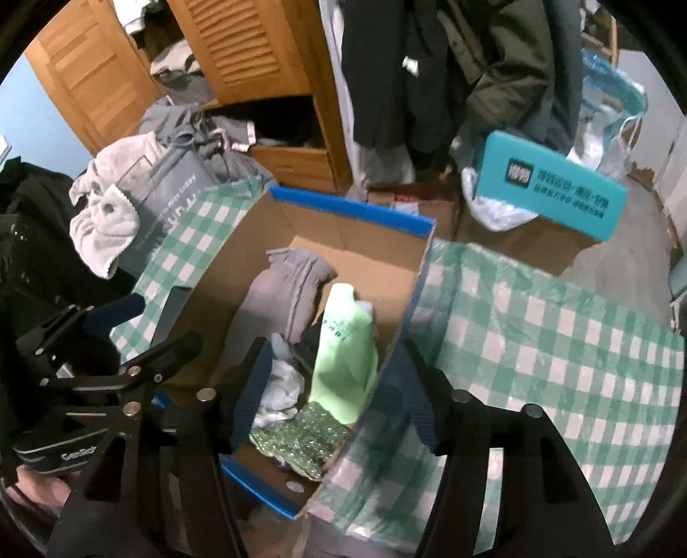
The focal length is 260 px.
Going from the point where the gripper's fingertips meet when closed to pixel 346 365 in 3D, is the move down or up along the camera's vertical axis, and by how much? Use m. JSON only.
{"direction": "down", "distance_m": 0.056}

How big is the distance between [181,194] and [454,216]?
2.321ft

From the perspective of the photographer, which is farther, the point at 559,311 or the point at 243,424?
the point at 559,311

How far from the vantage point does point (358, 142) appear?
535 mm

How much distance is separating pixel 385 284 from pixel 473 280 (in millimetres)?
118

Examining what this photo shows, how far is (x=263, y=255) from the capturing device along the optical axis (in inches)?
14.54

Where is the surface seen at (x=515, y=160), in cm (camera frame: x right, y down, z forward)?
(32.7, -21.0, 35.6)

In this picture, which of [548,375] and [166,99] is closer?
[548,375]

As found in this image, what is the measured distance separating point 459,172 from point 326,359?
1.745ft

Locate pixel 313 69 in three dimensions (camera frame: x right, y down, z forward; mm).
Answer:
(-49, -540, 531)

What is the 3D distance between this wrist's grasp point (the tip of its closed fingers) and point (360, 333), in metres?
0.143

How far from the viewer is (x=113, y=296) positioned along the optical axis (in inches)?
20.27

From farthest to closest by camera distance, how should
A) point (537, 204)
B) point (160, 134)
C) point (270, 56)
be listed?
point (160, 134) → point (270, 56) → point (537, 204)

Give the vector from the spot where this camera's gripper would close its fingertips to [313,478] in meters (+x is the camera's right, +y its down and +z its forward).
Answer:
(-0.017, 0.133, 0.046)

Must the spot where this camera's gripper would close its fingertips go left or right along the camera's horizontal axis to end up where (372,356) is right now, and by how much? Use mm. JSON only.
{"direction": "right", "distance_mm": 39}

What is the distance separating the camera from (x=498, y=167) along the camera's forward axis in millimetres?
384

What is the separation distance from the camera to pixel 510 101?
29.0 centimetres

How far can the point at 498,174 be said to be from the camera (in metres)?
0.391

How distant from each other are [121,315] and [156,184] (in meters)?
0.465

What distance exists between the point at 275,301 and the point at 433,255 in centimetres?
21.9

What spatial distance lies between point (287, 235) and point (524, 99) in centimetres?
46.9

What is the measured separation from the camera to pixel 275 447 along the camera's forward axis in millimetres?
192

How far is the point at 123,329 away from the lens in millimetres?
416

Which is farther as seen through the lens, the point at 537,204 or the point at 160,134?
the point at 160,134

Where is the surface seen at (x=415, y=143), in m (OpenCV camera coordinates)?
(0.179, -0.291, 0.501)

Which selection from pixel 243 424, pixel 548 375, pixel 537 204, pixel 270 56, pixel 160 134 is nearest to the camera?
pixel 243 424

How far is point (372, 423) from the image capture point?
0.869ft
